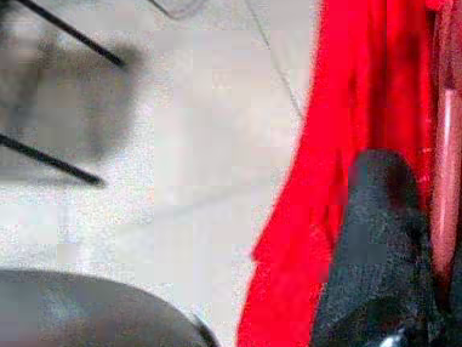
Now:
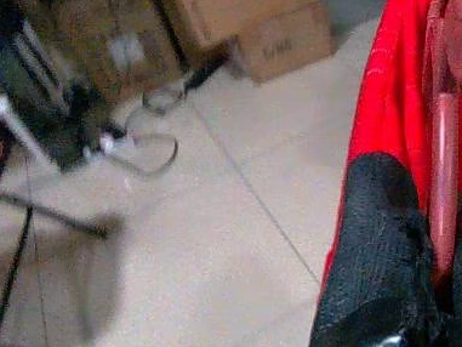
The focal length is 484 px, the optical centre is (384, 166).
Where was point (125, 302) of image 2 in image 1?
[135, 129]
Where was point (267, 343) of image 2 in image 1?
[260, 193]
